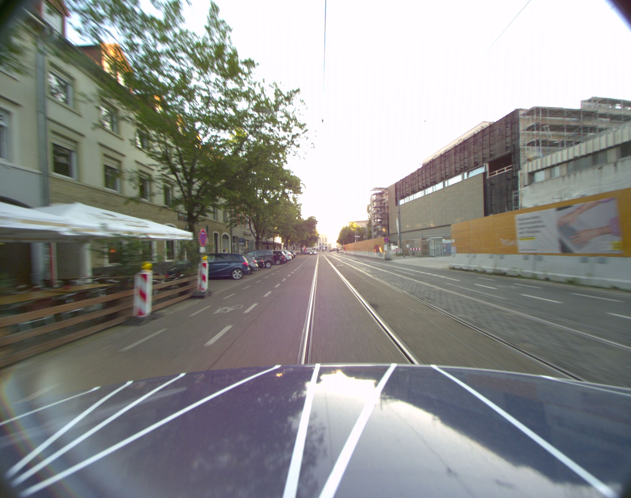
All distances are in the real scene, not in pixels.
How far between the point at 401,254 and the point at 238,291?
30.0m

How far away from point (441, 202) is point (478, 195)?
27.7ft

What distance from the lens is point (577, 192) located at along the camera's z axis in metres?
24.0

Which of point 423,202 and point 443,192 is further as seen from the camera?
point 423,202

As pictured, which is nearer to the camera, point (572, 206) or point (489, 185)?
point (572, 206)

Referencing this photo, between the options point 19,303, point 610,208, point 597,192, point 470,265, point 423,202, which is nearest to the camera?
point 19,303

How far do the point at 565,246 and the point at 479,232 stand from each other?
175 inches

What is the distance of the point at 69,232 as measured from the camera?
14.9 ft

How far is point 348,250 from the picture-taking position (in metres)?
65.6

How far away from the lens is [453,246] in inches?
592

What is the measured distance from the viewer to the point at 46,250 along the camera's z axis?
8.90 m

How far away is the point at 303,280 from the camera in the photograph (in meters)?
12.1

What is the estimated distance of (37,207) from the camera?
8793mm

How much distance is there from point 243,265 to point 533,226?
13940 mm

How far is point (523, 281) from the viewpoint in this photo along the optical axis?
9584 millimetres

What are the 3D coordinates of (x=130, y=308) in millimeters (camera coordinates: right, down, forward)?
(-4394, 1418, 5374)

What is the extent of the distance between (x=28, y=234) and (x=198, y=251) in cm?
400

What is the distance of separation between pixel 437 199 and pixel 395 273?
39193 millimetres

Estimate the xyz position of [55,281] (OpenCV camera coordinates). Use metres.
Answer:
(-10.59, 1.33, 9.27)

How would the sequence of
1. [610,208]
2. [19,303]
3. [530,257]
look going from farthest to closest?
[530,257]
[610,208]
[19,303]

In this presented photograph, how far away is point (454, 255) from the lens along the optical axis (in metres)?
15.1

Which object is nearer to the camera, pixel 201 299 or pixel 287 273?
pixel 201 299

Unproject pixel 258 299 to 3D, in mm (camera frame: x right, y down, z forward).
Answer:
(-2014, 1803, 8017)
